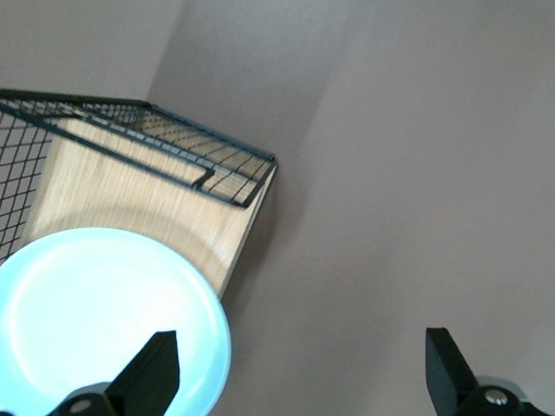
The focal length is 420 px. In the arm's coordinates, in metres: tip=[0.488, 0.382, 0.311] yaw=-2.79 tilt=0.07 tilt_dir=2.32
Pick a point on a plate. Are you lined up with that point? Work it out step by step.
Plate: at (77, 301)
Going straight down, the gripper lands at: (309, 185)
Gap right in the image ≈ -0.171 m
Gap up in the image ≈ -0.051 m
Image right, in the arm's axes = (cos(yaw), sin(yaw)) = (cos(-2.79), sin(-2.79)) = (-0.939, -0.344)
Image up, in the arm's axes = (-sin(yaw), cos(yaw)) = (0.344, -0.939)
Move = gap right × image right + gap up × image up = -0.171 × (-0.939, -0.344) + (-0.051) × (0.344, -0.939) = (0.143, 0.107) m
Goal = tip + move = (0.488, 0.382) + (0.143, 0.107) = (0.631, 0.489) m
Distance to move = √(0.143² + 0.107²) = 0.179 m
Lined up (within 0.02 m)? 0.179 ≥ 0.02, so no
